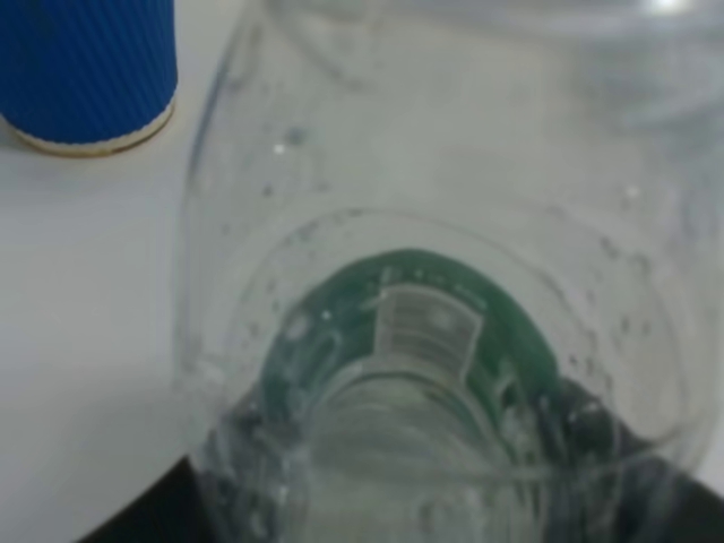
| the surface at (29,490) depth from viewpoint | 13.4 centimetres |
| the surface at (78,319) camera range | 16.2 centimetres |
| depth of the surface at (210,41) | 25.1 centimetres |
| distance between the surface at (6,470) and the surface at (49,509) | 1.3 centimetres |
| range the surface at (29,490) to the surface at (75,122) | 10.5 centimetres |
| lens-to-surface at (75,122) distance | 19.4 centimetres |
